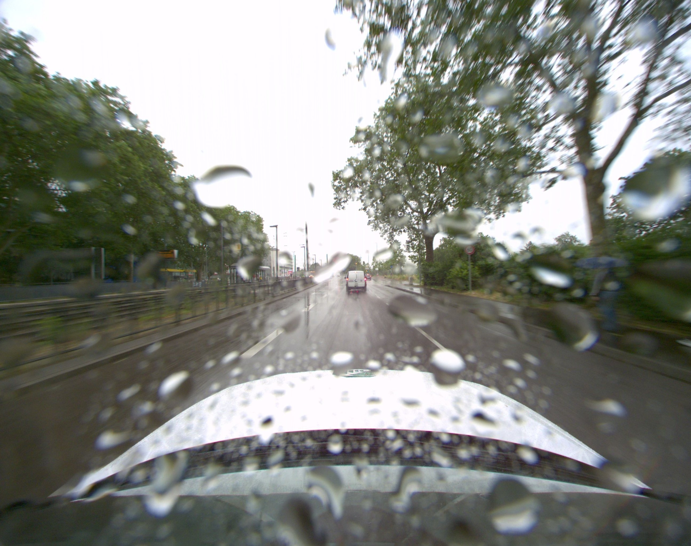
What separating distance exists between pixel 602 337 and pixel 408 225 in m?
24.3

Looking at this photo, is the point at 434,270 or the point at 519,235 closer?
the point at 519,235

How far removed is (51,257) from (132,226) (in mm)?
11895

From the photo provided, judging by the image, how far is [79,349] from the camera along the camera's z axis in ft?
15.7

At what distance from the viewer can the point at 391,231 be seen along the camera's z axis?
30.8 m

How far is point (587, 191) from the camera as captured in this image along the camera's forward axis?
8.12 meters

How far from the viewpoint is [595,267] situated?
613 cm

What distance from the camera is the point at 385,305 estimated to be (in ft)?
39.9

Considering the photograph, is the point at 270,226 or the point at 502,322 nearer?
the point at 502,322

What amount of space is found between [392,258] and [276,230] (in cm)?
4293

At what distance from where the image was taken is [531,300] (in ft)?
35.6

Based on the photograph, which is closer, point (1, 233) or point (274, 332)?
point (274, 332)

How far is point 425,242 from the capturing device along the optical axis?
992 inches

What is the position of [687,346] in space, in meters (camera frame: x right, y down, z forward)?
(7.40, 1.62, 5.68)

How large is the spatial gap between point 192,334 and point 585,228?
11905 millimetres

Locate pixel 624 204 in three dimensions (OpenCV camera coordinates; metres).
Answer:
(35.60, -8.61, 33.56)

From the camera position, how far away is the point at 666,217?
2880 cm

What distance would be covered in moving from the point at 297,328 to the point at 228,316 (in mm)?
3268

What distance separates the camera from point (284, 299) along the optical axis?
15436 mm

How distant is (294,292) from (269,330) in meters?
12.4

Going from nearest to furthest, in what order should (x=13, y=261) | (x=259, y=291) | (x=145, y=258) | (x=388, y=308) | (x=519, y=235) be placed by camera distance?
(x=388, y=308), (x=259, y=291), (x=519, y=235), (x=13, y=261), (x=145, y=258)

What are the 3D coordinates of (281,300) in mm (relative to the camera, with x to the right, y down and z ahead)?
(-3987, 1648, 14972)

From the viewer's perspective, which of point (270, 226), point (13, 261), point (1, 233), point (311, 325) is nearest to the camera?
point (311, 325)
